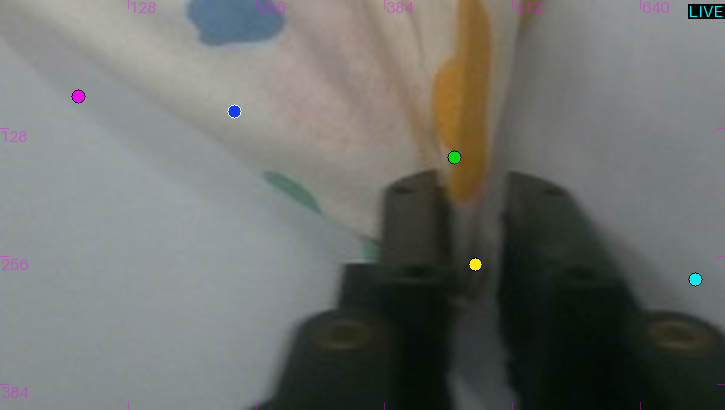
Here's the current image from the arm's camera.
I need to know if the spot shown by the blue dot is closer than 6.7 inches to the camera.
yes
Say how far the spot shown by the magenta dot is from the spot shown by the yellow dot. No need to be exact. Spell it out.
four inches
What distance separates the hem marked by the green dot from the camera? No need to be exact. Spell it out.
four inches
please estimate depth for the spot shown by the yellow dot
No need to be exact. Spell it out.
four inches
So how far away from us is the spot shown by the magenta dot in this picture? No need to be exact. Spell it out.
six inches
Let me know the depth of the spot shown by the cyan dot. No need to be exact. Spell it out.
four inches
